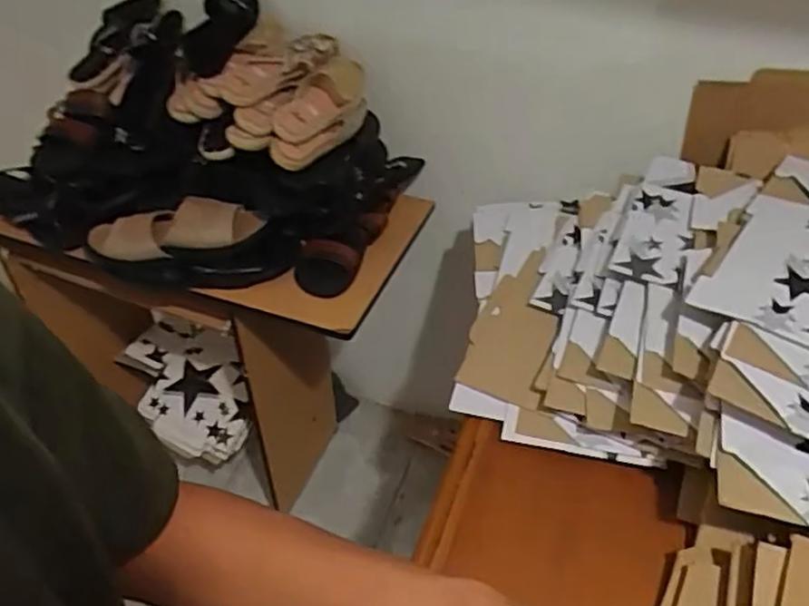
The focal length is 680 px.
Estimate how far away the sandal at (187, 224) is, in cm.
113.7
